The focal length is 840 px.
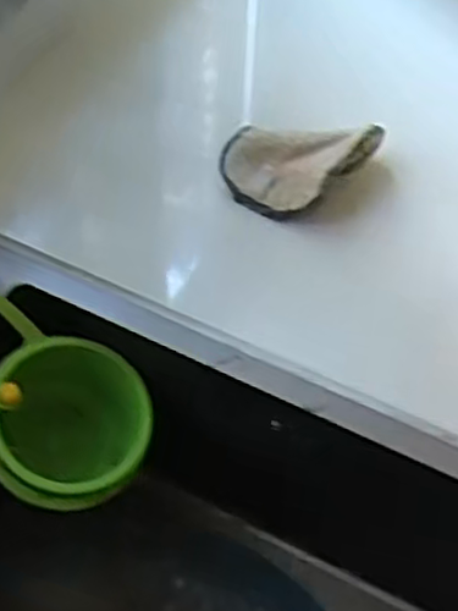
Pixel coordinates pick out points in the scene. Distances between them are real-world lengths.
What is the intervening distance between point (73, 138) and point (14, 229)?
110 millimetres

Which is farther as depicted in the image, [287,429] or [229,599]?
[229,599]

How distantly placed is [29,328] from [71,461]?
0.11 metres

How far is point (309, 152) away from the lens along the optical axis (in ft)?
1.90

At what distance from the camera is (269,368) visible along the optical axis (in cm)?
51.9

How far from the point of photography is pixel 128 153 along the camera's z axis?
76.8cm

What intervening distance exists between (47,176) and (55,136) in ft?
0.14

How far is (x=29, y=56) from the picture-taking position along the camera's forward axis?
68.6 cm

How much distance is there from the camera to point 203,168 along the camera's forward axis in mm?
783

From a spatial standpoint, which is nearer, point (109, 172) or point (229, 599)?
point (229, 599)

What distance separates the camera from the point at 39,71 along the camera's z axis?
699 mm

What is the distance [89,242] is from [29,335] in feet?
0.92

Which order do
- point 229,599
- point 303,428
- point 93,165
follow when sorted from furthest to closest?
point 93,165 → point 229,599 → point 303,428

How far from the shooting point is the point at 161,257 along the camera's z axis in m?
0.84

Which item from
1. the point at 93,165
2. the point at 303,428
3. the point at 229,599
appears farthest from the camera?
the point at 93,165

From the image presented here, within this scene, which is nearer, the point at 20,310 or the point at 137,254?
the point at 20,310

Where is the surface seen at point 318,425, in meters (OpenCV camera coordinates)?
(0.053, 0.071, 0.506)

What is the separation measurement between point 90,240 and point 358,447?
0.41 meters

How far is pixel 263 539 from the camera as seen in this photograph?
2.118 feet

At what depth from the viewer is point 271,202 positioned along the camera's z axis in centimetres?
58.3

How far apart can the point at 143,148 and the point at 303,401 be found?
1.156 feet

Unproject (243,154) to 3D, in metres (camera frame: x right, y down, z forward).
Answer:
(0.010, -0.105, 0.585)

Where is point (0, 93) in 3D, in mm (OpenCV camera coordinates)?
(-195, -181, 710)
